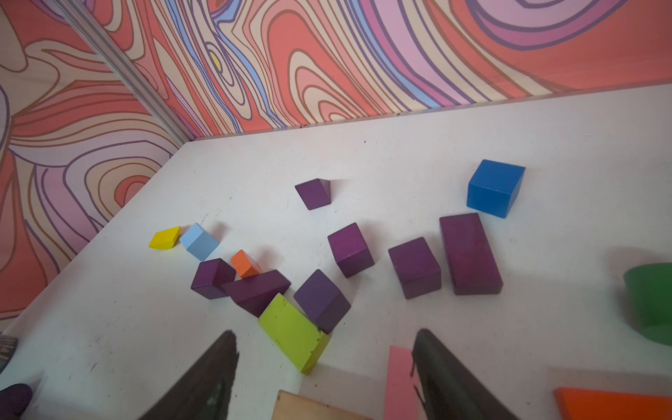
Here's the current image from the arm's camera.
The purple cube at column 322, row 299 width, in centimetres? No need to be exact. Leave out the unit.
4
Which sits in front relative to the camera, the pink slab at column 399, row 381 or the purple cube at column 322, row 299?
pink slab
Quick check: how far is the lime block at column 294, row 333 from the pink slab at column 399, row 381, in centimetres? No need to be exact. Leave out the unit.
9
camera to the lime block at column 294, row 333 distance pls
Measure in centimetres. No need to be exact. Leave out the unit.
19
